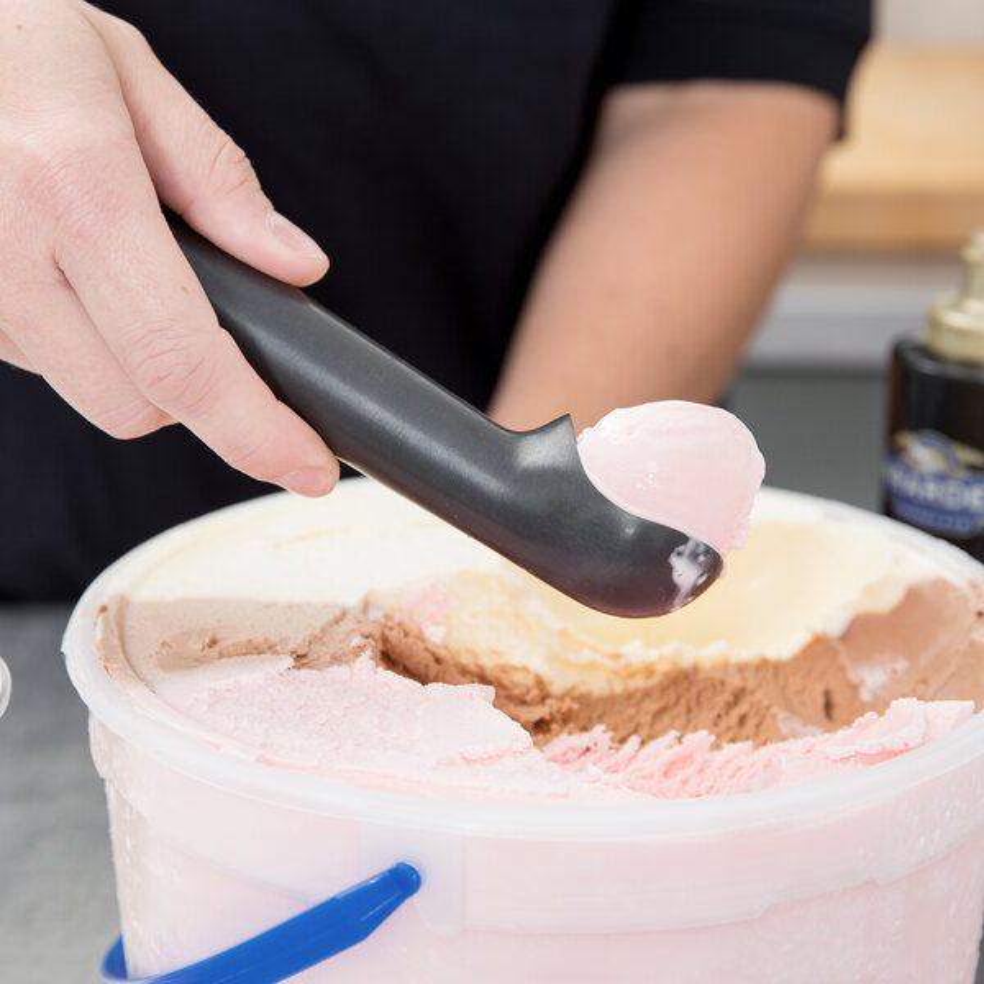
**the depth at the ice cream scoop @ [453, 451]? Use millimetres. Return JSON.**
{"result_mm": 461}

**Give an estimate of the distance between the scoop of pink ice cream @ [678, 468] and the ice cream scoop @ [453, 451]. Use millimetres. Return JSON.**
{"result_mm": 51}

